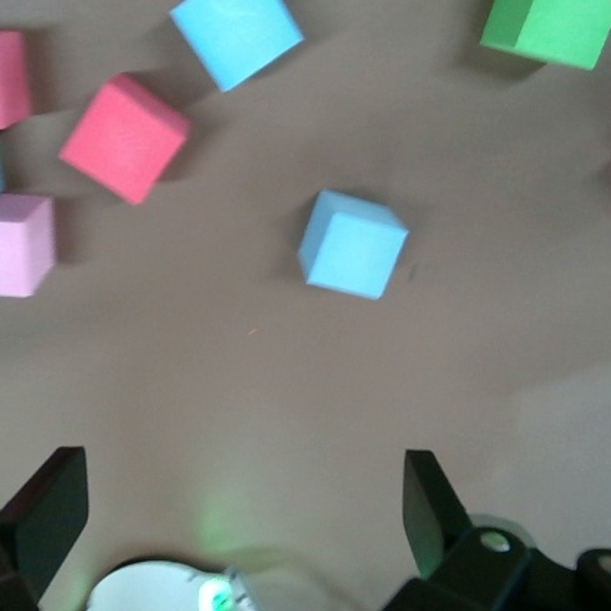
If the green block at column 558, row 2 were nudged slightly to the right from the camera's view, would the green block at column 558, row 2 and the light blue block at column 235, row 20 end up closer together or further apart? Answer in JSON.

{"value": "further apart"}

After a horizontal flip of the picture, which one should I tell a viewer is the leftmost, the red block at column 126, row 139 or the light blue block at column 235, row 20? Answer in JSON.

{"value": "the light blue block"}

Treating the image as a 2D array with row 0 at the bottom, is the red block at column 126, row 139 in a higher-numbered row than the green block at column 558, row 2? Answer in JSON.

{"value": "no"}

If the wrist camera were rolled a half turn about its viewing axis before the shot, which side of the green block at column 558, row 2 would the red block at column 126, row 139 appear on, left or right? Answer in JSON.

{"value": "right"}

